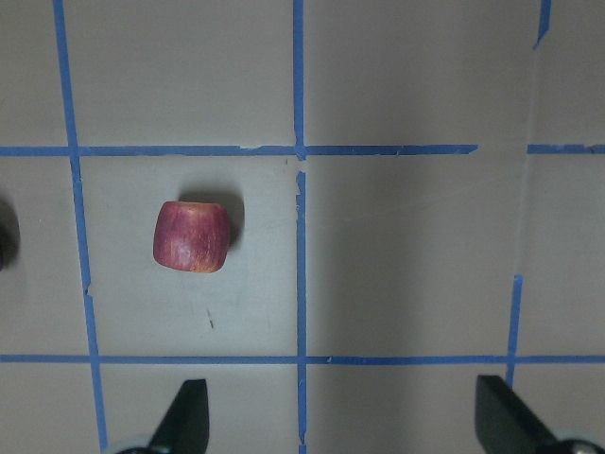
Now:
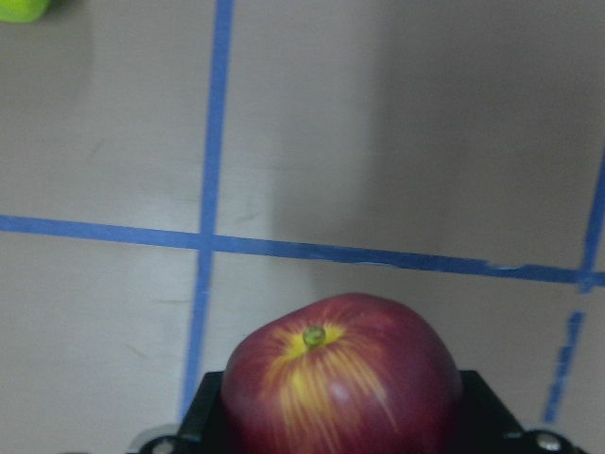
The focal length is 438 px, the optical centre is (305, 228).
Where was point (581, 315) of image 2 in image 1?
[303, 174]
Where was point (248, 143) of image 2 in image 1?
[87, 89]
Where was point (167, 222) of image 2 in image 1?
[50, 141]
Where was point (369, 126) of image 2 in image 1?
[154, 71]
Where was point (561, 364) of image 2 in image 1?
[297, 206]
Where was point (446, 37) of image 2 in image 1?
[189, 14]
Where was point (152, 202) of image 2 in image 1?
[39, 130]
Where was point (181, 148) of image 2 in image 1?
[50, 96]
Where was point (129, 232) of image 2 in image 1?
[29, 149]
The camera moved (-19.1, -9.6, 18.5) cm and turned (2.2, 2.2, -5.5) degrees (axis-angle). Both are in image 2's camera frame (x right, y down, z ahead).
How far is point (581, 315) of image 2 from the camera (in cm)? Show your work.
Match in image 1: (303, 174)
Lens distortion: small
Corrected for the turn = (303, 174) rotated by (-2.2, -2.2, 5.5) degrees = (291, 190)
Parallax in x = 291 - 581 = -290 px
Pixels from centre = 291 - 305 = -14 px
Depth = (focal length × move right - pixels from centre × move ahead) / parallax = (438 × (-19.1) - (-14) × 18.5) / (-290) = (-8365.8 - (-259)) / (-290) = -8106.8 / (-290) = 28.0 cm
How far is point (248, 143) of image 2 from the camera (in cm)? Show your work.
Match in image 1: (87, 89)
Lens distortion: small
Corrected for the turn = (87, 89) rotated by (-2.2, -2.2, 5.5) degrees = (82, 84)
Parallax in x = 82 - 248 = -166 px
Pixels from centre = 82 - 305 = -223 px
Depth = (focal length × move right - pixels from centre × move ahead) / parallax = (438 × (-19.1) - (-223) × 18.5) / (-166) = (-8365.8 - (-4125.5)) / (-166) = -4240.3 / (-166) = 25.5 cm
